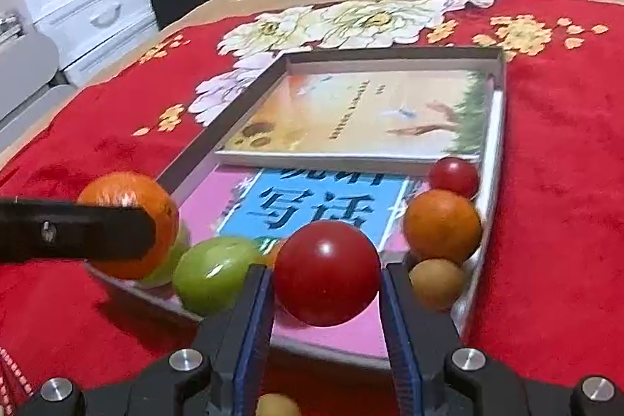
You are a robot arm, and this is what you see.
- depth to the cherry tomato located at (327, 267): 11 centimetres
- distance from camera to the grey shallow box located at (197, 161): 34 centimetres
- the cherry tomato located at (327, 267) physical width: 3 centimetres
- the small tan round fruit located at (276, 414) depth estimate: 17 centimetres
